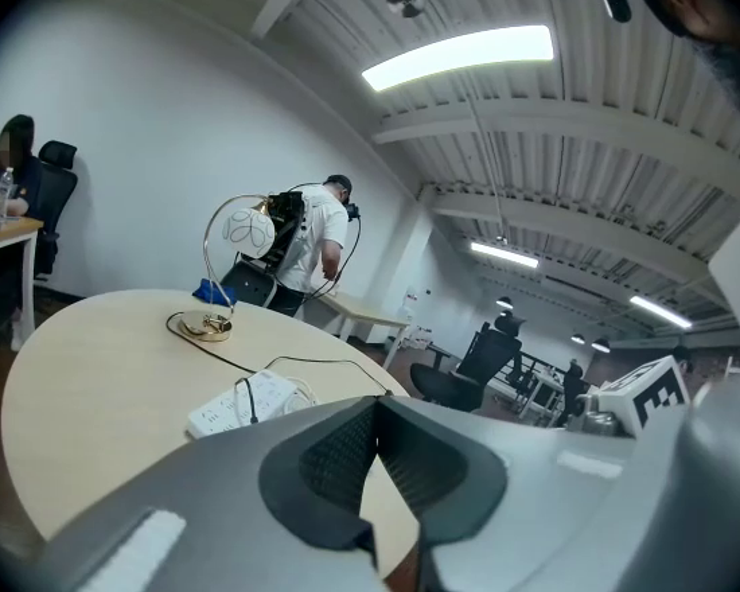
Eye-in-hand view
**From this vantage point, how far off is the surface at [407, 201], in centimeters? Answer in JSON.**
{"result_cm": 290.6}

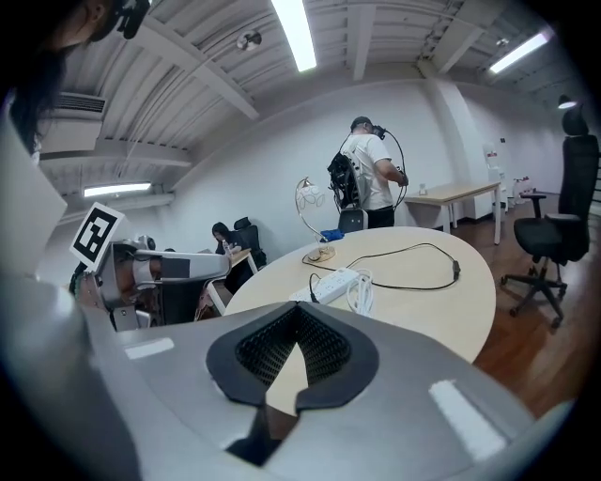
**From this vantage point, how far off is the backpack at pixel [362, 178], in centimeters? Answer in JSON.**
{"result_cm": 100.9}

